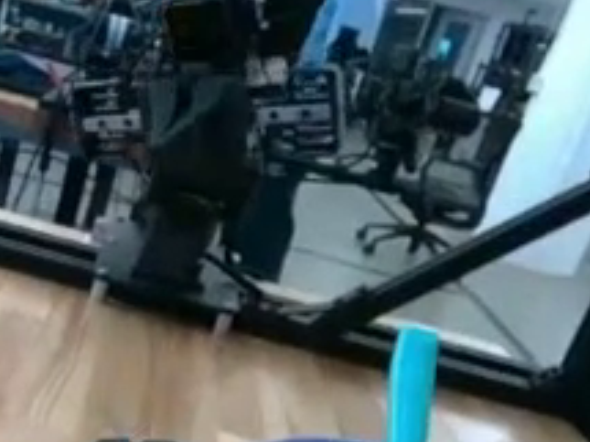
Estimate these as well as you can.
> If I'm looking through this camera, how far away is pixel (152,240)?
30.1 in.
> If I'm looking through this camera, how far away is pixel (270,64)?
25.5 in.
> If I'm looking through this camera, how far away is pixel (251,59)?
25.7 in.
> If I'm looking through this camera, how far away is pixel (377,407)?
27.5 in.
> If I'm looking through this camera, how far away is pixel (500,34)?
188.6 in.
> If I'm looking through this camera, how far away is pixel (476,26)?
189.1 in.
